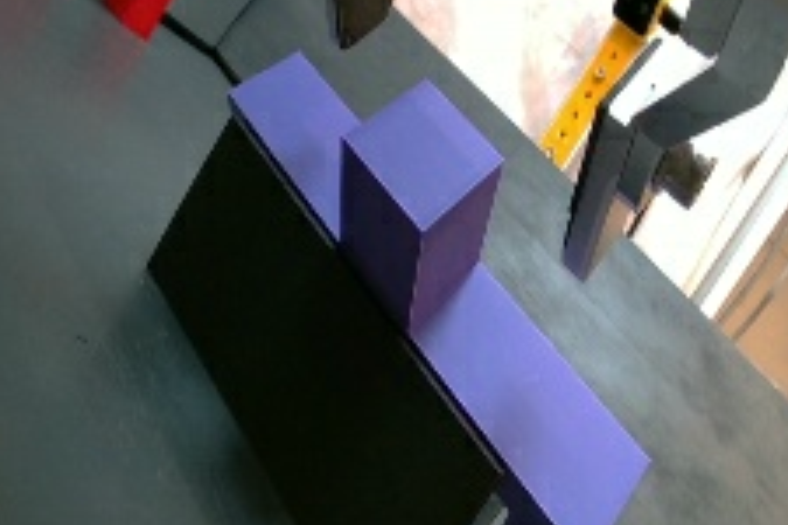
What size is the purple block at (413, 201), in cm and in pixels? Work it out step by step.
Physical size: about 4.6 cm
Endpoints: (347, 135), (473, 261)
Size in the image = sqrt((473 - 347)^2 + (261 - 135)^2) = 178 px
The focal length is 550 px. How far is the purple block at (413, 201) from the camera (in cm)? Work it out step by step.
Depth = focal length * physical size / size in the image = 550 * 4.6 / 178 = 14.2 cm
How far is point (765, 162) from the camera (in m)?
0.498
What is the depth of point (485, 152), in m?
0.143
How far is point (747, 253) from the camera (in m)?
0.495
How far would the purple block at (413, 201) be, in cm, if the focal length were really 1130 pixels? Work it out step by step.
Depth = focal length * physical size / size in the image = 1130 * 4.6 / 178 = 29.2 cm
